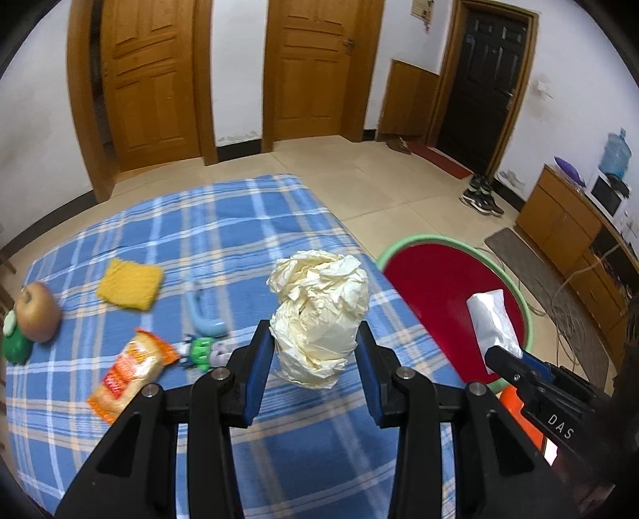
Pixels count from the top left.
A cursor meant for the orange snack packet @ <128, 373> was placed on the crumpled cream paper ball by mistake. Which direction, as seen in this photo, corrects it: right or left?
Left
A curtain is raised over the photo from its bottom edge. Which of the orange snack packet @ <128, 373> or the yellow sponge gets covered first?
The orange snack packet
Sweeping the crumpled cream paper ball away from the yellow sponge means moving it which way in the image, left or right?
Right
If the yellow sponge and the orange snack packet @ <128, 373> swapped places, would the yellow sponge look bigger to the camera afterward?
Yes
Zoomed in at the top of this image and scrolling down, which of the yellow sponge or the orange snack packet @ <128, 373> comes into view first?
The yellow sponge
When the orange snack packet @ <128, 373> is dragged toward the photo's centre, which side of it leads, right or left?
Right
